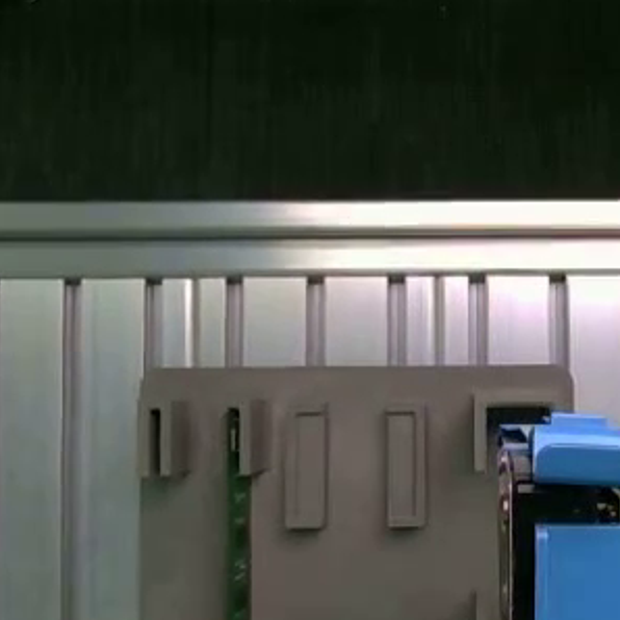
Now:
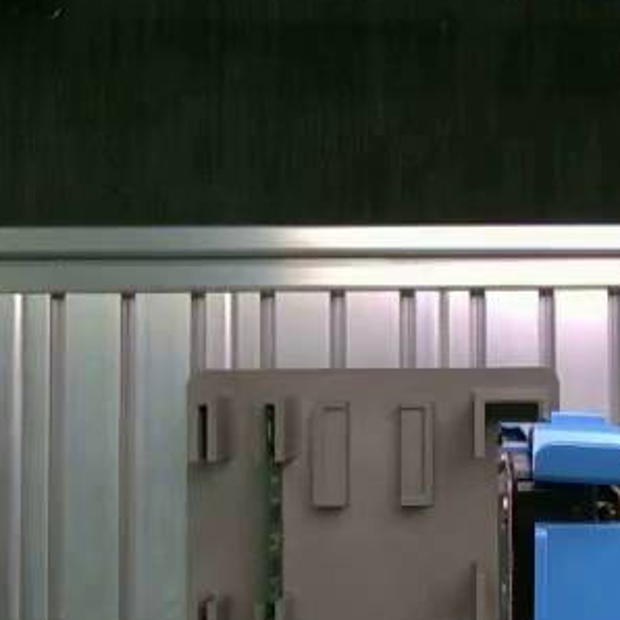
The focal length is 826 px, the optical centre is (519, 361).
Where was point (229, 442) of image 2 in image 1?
[187, 452]
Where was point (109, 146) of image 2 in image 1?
[91, 135]
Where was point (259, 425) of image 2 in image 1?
[221, 432]
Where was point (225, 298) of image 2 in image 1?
[185, 285]
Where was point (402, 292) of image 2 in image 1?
[391, 277]
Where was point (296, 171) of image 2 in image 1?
[288, 161]
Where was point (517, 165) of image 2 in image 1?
[520, 154]
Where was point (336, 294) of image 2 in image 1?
[313, 280]
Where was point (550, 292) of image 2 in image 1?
[562, 277]
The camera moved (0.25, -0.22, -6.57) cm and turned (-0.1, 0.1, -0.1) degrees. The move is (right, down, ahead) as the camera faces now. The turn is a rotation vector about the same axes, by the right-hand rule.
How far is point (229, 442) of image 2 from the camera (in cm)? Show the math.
In image 1: (187, 452)
Lens distortion: small
With the camera's turn undone = (187, 452) rotated by (0.1, -0.1, 0.1) degrees = (185, 450)
Shift in x = 185 − 229 = -44 px
Pixels from centre = 185 − 519 = -334 px
Depth = (focal length × move right − pixels from centre × move ahead) / shift = (826 × 0.25 − (-334) × (-6.57)) / (-44) = (206.5 − 2194.38) / (-44) = -1987.88 / (-44) = 45.2 cm
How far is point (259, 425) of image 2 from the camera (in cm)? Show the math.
In image 1: (221, 432)
Lens distortion: small
With the camera's turn undone = (221, 432) rotated by (0.1, -0.1, 0.1) degrees = (219, 430)
Shift in x = 219 − 259 = -40 px
Pixels from centre = 219 − 519 = -300 px
Depth = (focal length × move right − pixels from centre × move ahead) / shift = (826 × 0.25 − (-300) × (-6.57)) / (-40) = (206.5 − 1971) / (-40) = -1764.5 / (-40) = 44.1 cm
